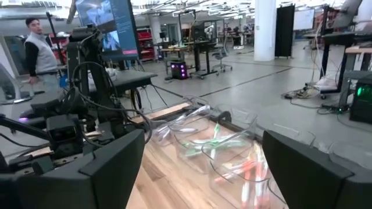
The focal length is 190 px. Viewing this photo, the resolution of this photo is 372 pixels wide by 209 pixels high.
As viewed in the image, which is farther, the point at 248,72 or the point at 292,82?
the point at 248,72

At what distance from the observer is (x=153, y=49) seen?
18.846 feet

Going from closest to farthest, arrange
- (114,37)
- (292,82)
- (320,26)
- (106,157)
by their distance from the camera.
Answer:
1. (106,157)
2. (114,37)
3. (320,26)
4. (292,82)

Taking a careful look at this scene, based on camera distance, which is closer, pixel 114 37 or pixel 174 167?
pixel 174 167

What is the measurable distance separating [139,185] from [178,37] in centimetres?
548.9

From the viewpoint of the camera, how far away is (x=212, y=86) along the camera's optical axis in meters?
4.385

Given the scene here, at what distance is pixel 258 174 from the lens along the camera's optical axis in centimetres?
46.6

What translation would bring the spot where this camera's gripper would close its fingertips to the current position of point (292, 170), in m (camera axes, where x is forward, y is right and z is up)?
(-0.028, 0.036, -0.010)

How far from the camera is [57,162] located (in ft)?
1.231

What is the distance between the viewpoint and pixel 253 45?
21.077ft

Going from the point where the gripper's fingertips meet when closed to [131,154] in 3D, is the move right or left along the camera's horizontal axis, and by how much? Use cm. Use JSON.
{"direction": "left", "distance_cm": 3.6}

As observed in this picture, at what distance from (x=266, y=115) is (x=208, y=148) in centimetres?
245.5

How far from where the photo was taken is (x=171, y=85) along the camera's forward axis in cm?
488.0

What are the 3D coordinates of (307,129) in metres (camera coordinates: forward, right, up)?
(2.317, 1.503, -0.300)

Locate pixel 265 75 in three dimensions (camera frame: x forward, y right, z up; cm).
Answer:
(486.1, 207.6, 76.5)

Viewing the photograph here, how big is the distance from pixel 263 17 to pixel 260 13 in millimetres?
162

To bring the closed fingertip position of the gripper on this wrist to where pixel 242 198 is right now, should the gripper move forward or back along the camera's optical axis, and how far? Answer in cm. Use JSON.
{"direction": "forward", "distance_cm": 32.0}

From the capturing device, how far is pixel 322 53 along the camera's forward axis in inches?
131.12

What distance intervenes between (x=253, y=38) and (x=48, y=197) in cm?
697.5

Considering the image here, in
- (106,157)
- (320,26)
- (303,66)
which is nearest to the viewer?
(106,157)

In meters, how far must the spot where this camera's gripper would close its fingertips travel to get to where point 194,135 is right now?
0.632

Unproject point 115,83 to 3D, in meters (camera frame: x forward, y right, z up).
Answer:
(1.120, -0.414, 0.128)

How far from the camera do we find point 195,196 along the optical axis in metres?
0.456

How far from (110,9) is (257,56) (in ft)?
19.195

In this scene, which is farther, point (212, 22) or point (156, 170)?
point (212, 22)

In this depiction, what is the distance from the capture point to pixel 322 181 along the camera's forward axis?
6.6 centimetres

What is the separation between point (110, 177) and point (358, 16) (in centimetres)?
389.8
